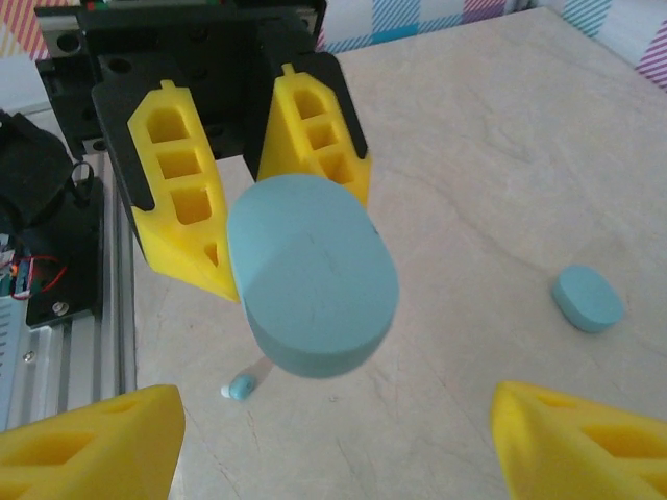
The oval case has a depth from the camera of 13.8 inches.
The width of the oval case is 2.3 inches.
